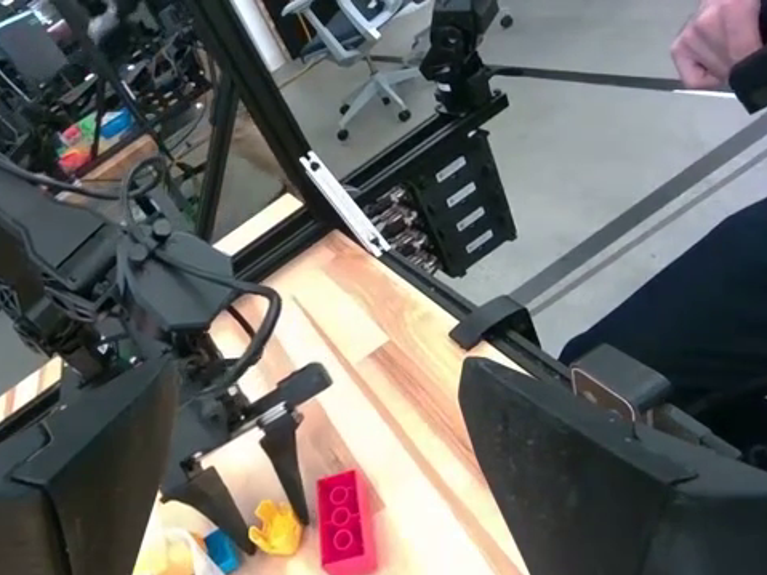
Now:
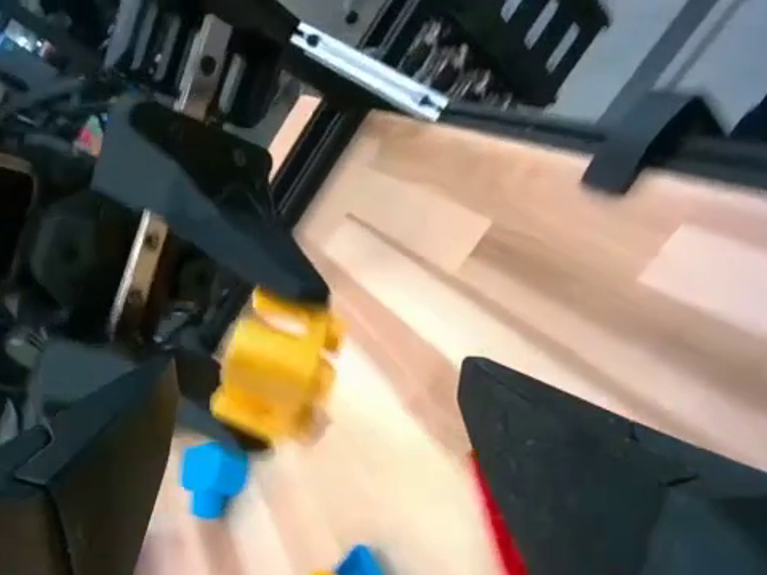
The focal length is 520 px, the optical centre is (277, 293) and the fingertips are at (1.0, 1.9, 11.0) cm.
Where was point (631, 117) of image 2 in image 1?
[488, 306]
